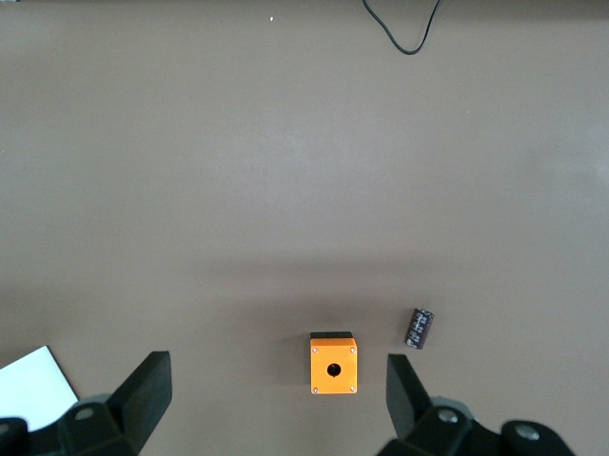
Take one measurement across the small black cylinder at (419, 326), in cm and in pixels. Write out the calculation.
Real span ~ 6.6 cm
Edge pixels: (412, 348), (425, 310)
Span in pixels = sqrt((425 - 412)**2 + (348 - 310)**2) = 40 px
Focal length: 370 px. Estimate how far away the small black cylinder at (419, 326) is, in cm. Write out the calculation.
Distance from the camera = focal length * real span / span in pixels = 370 * 6.6 / 40 = 61.0 cm
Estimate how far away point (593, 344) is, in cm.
63.3
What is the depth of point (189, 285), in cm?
62.1
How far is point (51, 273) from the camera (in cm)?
61.8
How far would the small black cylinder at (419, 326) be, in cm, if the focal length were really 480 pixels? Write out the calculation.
Distance from the camera = focal length * real span / span in pixels = 480 * 6.6 / 40 = 79.2 cm
